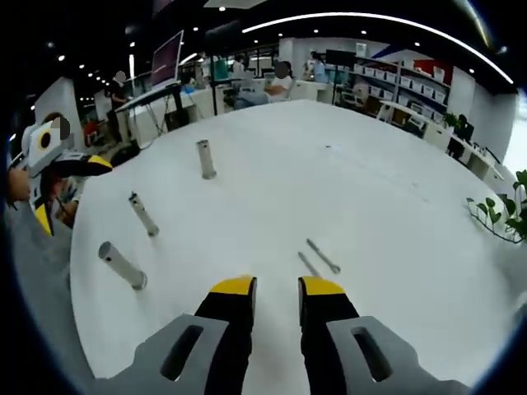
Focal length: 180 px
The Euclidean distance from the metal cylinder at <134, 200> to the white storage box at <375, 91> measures 5.373 m.
